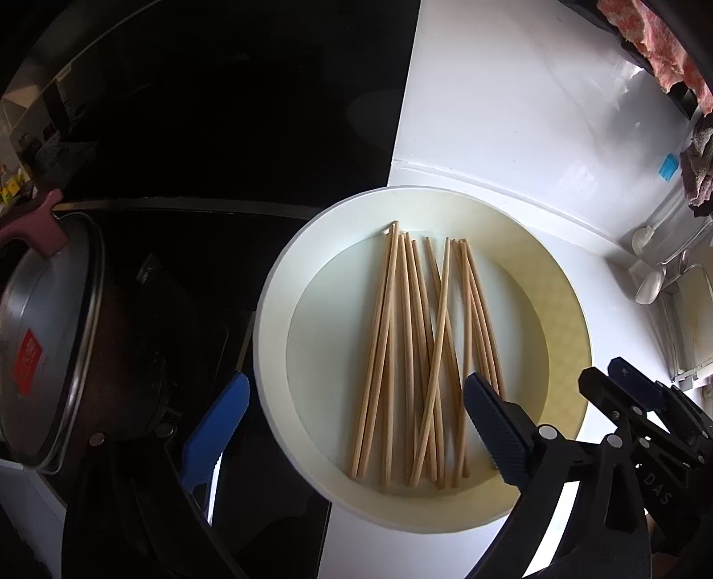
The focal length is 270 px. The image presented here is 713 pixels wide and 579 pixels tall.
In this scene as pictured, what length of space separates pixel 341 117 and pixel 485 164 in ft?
0.676

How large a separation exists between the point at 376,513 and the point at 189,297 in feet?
0.885

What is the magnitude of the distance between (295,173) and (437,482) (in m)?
0.326

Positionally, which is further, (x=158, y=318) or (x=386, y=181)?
(x=386, y=181)

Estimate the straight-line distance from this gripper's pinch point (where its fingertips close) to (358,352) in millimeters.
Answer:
95

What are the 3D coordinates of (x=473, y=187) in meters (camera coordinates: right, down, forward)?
(0.160, -0.149, 0.325)

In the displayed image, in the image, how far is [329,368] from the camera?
217mm

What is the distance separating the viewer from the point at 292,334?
0.228 meters

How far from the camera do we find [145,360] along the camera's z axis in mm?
148

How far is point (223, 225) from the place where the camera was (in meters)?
0.310

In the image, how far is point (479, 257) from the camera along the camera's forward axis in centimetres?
28.0

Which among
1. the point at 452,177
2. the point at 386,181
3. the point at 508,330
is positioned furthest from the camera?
the point at 452,177

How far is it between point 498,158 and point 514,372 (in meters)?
0.262

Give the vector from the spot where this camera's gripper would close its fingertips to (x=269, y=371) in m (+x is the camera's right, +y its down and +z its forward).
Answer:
(-0.058, 0.015, 0.042)

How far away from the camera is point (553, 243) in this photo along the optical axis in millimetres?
343

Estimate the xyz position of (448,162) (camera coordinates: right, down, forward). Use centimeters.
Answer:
(12.2, -17.7, 31.4)

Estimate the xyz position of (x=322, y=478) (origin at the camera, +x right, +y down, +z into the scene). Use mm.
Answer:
(-21, 113, 143)

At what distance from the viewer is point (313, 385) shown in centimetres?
21.0

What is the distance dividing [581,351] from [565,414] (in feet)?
0.202

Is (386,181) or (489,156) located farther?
(489,156)

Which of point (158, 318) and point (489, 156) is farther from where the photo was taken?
point (489, 156)

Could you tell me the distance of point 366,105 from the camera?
19.2 centimetres

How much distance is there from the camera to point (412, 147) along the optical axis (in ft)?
1.002

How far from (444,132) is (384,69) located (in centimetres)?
14.7

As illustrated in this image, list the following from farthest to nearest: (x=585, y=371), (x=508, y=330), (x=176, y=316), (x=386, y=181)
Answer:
(x=386, y=181), (x=508, y=330), (x=176, y=316), (x=585, y=371)

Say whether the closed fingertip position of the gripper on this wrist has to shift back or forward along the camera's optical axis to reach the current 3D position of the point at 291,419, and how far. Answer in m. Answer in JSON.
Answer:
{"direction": "forward", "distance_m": 0.047}

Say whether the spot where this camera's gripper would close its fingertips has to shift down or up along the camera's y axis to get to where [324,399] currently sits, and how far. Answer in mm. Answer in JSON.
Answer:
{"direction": "down", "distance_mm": 46}
